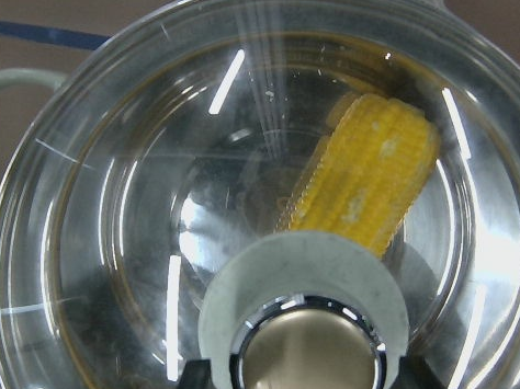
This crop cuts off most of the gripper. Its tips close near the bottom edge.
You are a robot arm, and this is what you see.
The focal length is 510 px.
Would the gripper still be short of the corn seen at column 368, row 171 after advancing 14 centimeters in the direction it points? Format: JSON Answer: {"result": false}
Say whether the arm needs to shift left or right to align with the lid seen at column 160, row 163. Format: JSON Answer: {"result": "left"}
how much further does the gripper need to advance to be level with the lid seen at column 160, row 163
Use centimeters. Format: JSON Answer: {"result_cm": 10.4}
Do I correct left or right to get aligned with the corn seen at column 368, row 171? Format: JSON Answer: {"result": "right"}
